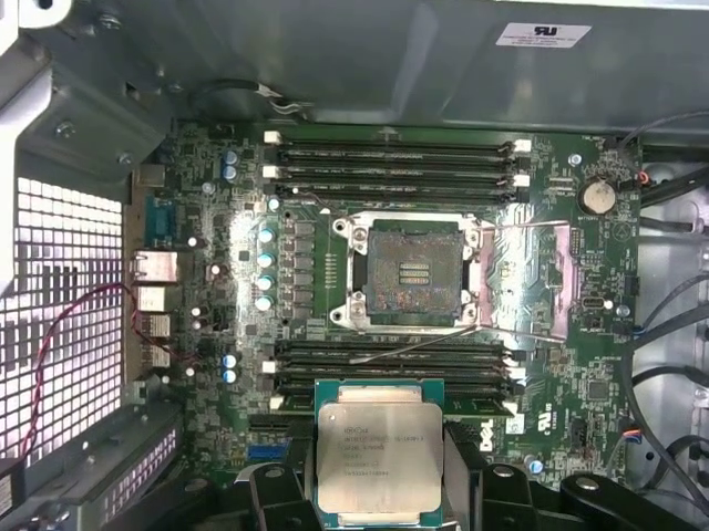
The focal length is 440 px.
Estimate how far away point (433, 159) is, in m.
0.272
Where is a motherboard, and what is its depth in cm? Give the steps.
Location: (311, 253)
Opposite edges: (138, 302), (634, 307)
Apparent size = √((634 − 138)² + (307 − 302)²) = 496 px
Real size ≈ 30.3 cm
Depth = focal length × real size / apparent size = 440 × 30.3 / 496 = 26.9 cm
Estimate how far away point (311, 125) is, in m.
0.272
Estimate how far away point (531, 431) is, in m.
0.281
